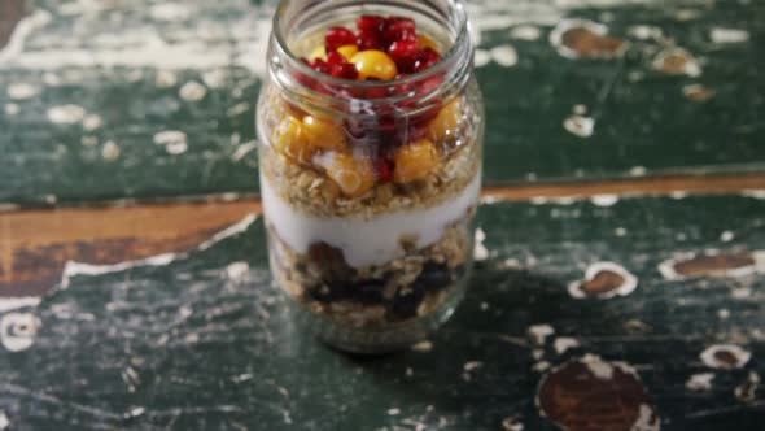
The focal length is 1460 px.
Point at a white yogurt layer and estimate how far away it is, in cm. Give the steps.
Position in the image: (364, 231)
Endpoints: (276, 229), (476, 203)
Size in the image = √((476 - 276)² + (229 - 203)²) = 202 px
Real size ≈ 6.8 cm
Distance from the camera = focal length · real size / size in the image = 1460 · 6.8 / 202 = 49.1 cm
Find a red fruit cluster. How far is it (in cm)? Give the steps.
Position in the image: (379, 40)
Endpoints: (306, 60), (437, 52)
Size in the image = √((437 - 306)² + (60 - 52)²) = 131 px
Real size ≈ 4.5 cm
Distance from the camera = focal length · real size / size in the image = 1460 · 4.5 / 131 = 50.2 cm
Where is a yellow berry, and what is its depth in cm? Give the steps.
Position in the image: (350, 173)
Endpoints: (328, 160), (374, 186)
Size in the image = √((374 - 328)² + (186 - 160)²) = 53 px
Real size ≈ 1.7 cm
Distance from the camera = focal length · real size / size in the image = 1460 · 1.7 / 53 = 46.8 cm
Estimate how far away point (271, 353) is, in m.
0.54
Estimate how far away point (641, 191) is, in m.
0.59
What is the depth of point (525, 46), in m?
0.65
